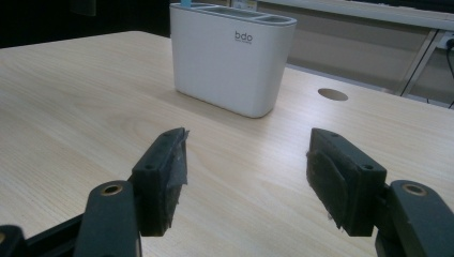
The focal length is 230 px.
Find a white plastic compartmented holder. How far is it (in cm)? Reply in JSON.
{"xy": [230, 57], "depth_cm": 26.1}
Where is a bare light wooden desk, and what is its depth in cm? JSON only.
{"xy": [80, 96], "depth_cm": 29.6}
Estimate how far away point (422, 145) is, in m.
0.279
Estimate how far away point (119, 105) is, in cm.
28.9
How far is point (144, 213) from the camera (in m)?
0.070
